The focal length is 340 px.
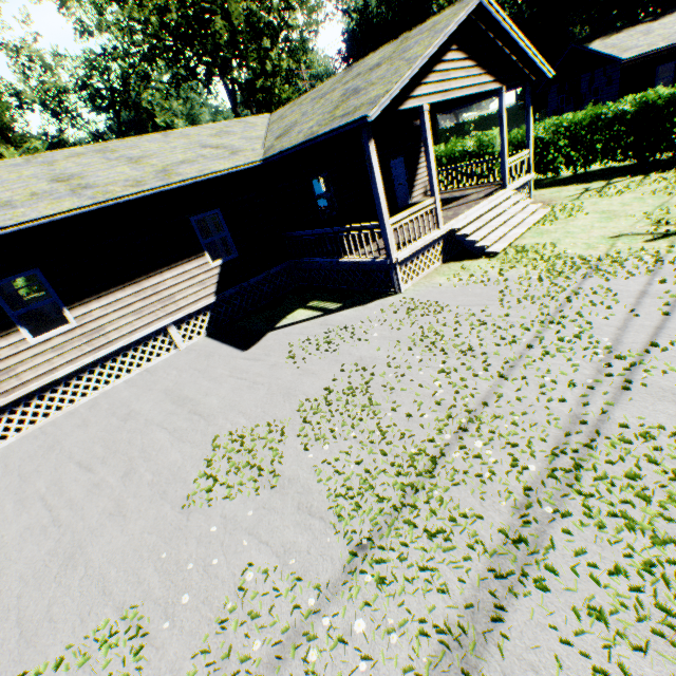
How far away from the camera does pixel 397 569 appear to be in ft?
11.5

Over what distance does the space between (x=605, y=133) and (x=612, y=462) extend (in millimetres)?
17950

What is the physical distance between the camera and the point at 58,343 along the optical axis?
28.5 feet

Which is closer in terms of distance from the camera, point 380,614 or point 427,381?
point 380,614

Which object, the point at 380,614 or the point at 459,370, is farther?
the point at 459,370

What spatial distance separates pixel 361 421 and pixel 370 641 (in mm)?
2875

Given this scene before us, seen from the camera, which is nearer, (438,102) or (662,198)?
(438,102)

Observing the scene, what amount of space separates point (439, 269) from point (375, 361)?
513 cm

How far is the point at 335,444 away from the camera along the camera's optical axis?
17.4ft

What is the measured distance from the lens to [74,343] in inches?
351

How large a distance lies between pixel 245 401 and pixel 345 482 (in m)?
3.27

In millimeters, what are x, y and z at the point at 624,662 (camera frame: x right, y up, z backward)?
(2139, -2423, -2521)

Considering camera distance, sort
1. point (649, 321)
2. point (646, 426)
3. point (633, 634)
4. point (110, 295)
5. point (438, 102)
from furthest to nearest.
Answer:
point (438, 102), point (110, 295), point (649, 321), point (646, 426), point (633, 634)

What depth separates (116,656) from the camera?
3.51 metres

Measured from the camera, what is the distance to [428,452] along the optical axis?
4.68 meters

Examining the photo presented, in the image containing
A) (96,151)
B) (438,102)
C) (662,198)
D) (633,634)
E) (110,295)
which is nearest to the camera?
(633,634)

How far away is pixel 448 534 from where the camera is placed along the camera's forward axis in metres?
3.65

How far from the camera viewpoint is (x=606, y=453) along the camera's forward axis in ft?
12.9

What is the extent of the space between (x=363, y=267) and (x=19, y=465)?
968 cm

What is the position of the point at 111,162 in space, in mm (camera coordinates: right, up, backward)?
(-7017, 5447, -10469)

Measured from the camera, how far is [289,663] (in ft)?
10.1

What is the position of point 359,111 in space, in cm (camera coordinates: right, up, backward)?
(49, 509, -759)

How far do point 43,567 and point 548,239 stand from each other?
13602 millimetres
